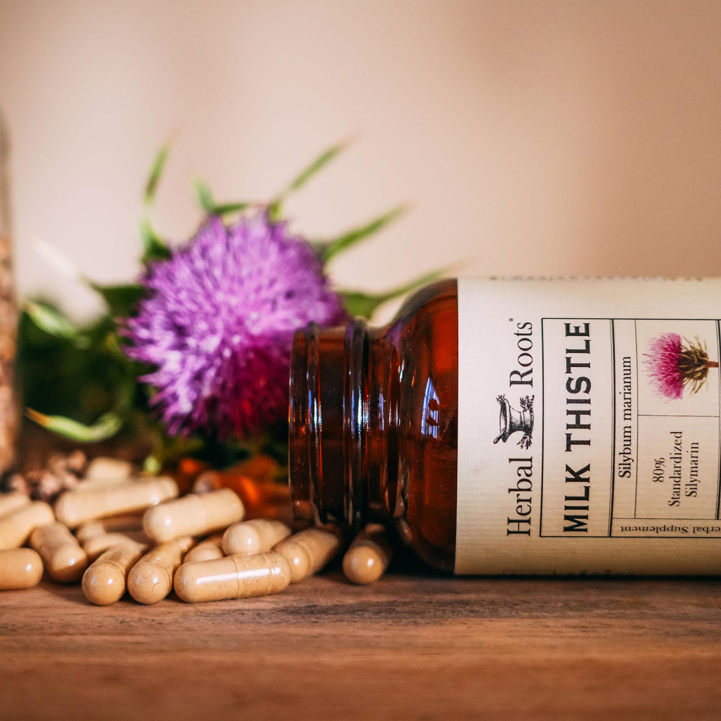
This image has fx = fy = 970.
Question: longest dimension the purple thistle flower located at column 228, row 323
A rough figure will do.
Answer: 5 cm.

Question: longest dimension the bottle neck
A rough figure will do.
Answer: 4 cm.

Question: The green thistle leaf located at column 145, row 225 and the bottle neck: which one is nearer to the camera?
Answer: The bottle neck.

